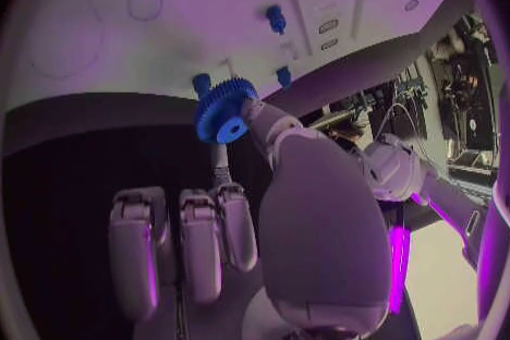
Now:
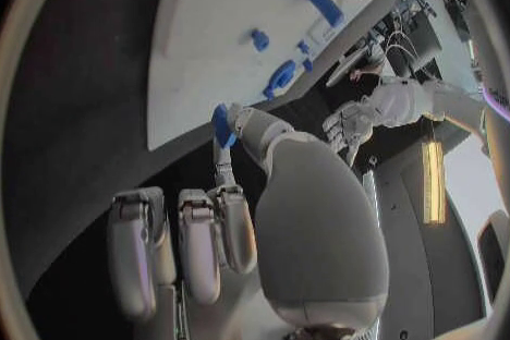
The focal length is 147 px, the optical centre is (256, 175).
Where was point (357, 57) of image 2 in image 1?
[342, 117]
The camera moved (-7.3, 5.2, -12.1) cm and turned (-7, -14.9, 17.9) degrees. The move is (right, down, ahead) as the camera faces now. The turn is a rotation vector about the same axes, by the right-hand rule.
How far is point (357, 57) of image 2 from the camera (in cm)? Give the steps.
In image 1: (342, 117)
Lens distortion: too large to triangulate
Estimated depth: about 109.6 cm
